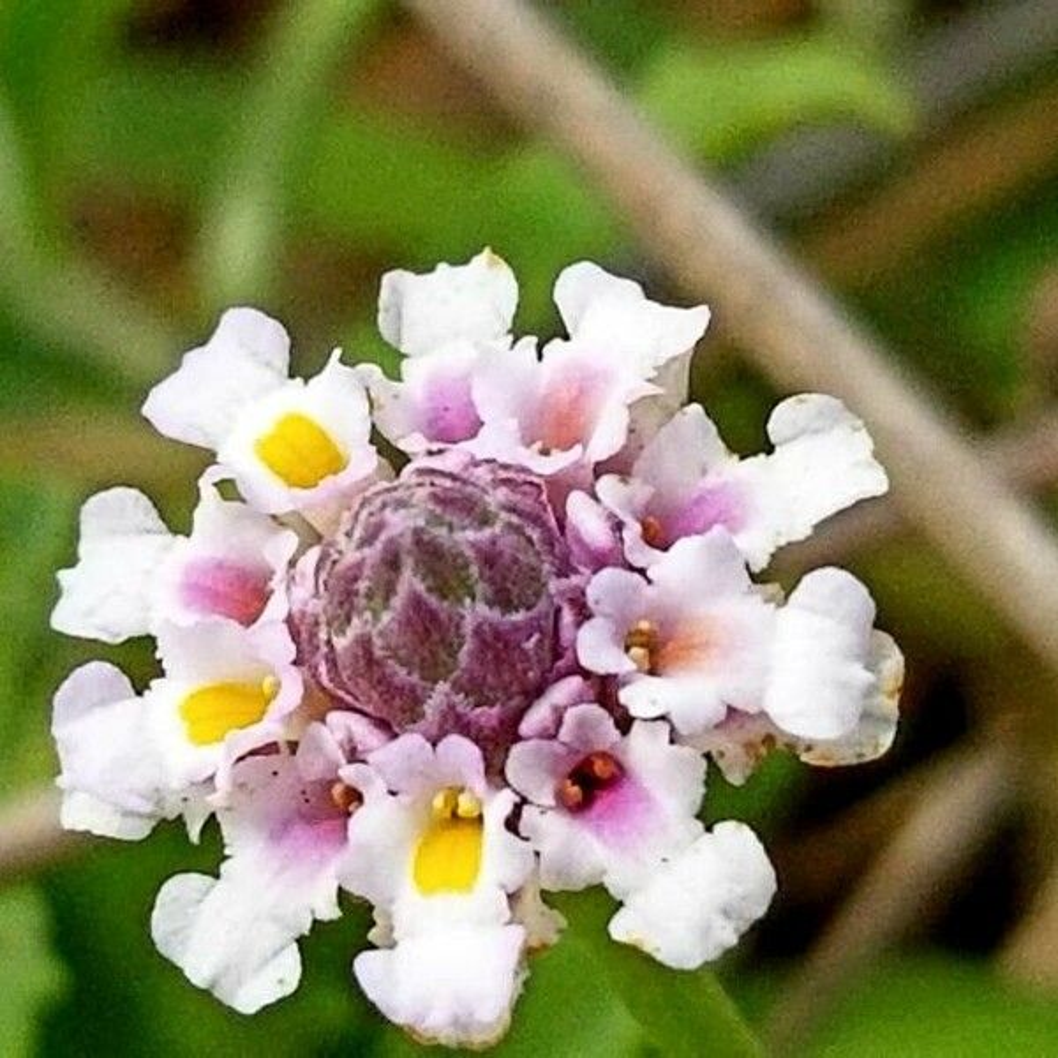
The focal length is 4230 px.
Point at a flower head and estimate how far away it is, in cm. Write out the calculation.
Position in the image: (462, 646)
Endpoints: (60, 787), (879, 491)
Size in the image = √((879 − 60)² + (787 − 491)²) = 871 px
Real size ≈ 1.4 cm
Depth = focal length × real size ÷ size in the image = 4230 × 1.4 ÷ 871 = 6.8 cm
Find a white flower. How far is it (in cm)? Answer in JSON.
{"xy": [438, 887], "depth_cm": 6.8}
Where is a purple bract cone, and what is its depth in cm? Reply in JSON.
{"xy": [441, 602], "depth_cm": 6.8}
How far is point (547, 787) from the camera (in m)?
0.068
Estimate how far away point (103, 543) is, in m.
0.075
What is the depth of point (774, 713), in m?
0.068
